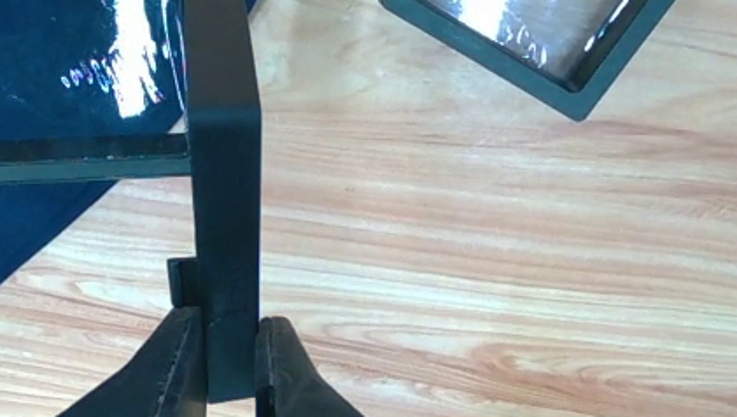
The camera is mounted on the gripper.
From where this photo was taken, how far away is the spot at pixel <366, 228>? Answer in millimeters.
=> Approximately 263 millimeters
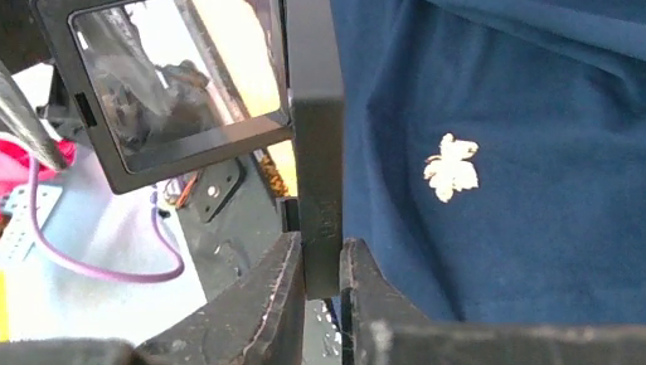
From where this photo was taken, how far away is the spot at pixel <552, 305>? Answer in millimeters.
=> Approximately 279 millimeters
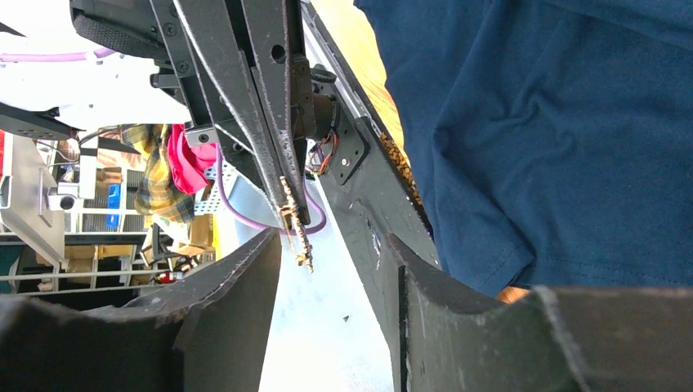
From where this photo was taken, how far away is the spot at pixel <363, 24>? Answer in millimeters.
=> Approximately 453 millimeters
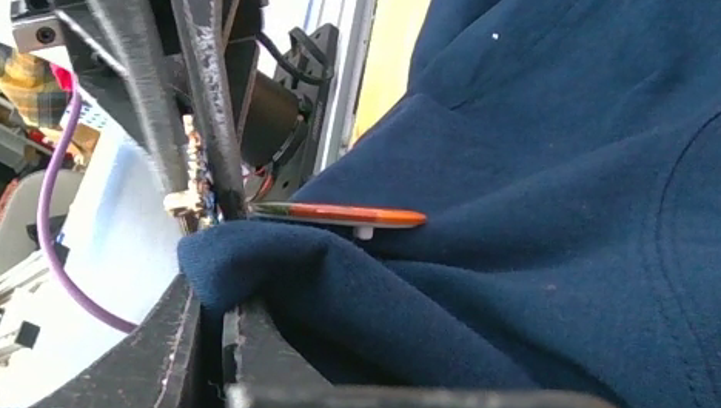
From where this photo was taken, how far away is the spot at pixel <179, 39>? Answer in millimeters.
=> Approximately 144 millimeters
